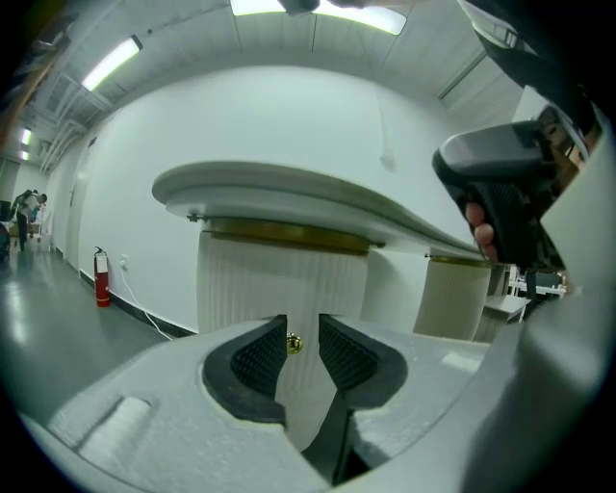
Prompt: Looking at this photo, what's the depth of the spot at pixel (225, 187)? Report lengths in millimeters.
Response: about 111mm

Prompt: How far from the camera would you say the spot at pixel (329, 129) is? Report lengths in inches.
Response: about 29.5in

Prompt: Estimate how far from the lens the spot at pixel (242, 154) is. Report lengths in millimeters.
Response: about 719mm

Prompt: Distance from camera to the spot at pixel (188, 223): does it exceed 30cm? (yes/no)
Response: yes

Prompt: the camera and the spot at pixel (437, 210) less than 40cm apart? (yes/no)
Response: no

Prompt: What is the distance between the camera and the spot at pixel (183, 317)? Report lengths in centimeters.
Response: about 69.3cm

